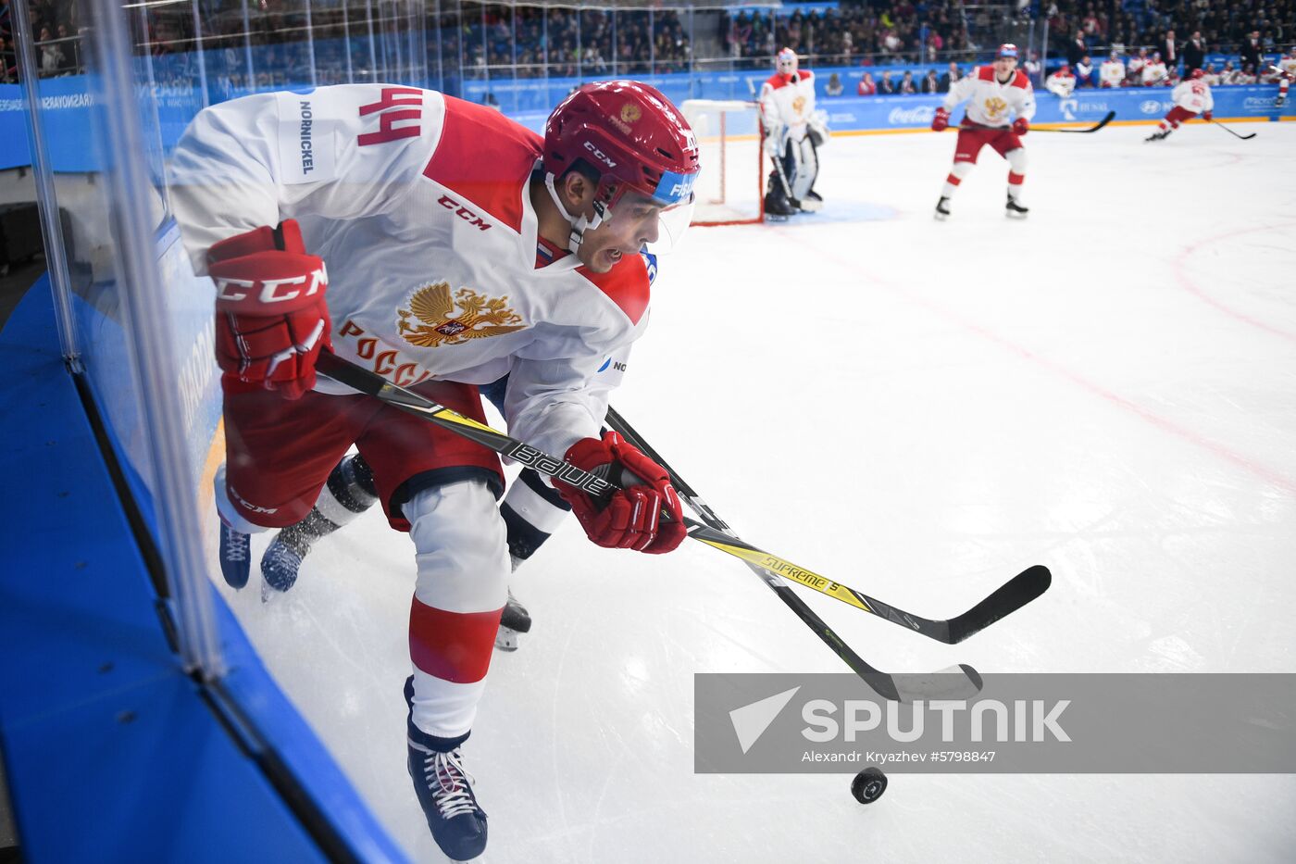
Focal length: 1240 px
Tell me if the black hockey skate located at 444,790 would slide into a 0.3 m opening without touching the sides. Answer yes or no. Yes
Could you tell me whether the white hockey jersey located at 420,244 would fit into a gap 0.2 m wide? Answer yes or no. No
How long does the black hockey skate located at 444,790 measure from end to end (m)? 0.33 m
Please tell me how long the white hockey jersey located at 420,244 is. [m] 0.85 m
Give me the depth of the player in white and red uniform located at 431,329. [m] 2.31 m
